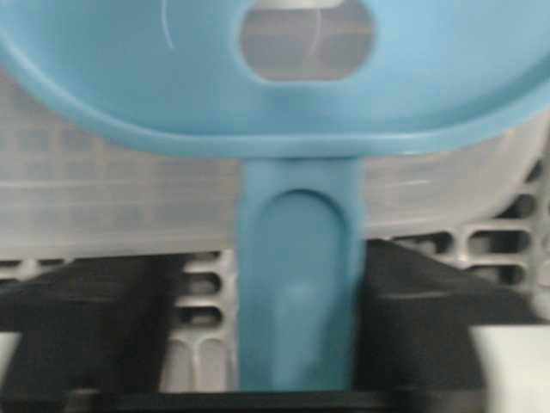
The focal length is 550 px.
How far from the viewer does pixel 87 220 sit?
0.116 meters

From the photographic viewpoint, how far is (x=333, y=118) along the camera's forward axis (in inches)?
3.76

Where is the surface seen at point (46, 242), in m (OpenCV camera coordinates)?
(-0.046, 0.008, 0.116)

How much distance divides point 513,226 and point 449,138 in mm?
118

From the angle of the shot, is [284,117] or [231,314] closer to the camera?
[284,117]

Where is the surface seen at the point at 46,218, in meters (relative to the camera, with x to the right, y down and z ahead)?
(-0.046, 0.003, 0.116)

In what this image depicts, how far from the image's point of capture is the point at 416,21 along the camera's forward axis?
9.6cm

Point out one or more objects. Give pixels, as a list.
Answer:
- blue handle [296,293]

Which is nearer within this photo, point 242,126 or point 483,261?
point 242,126

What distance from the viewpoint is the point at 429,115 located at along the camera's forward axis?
3.71 inches

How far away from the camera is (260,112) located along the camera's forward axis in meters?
0.101

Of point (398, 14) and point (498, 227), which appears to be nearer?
point (398, 14)

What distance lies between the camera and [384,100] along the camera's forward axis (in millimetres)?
95

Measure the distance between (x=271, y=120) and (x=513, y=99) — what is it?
4.1 cm

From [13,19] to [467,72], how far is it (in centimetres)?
8.0

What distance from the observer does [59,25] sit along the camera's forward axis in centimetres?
10.2

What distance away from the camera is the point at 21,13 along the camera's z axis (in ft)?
0.318
